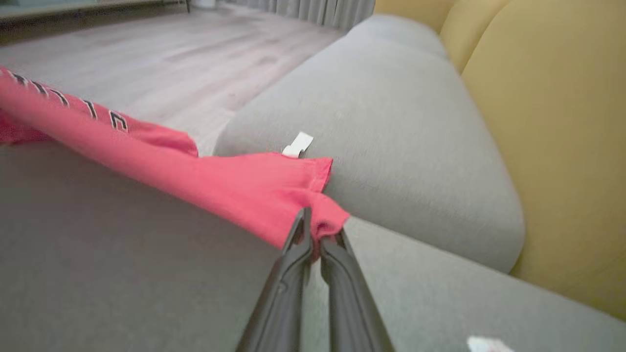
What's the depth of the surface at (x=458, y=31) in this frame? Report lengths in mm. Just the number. 1348
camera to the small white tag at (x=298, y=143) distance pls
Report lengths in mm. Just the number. 394
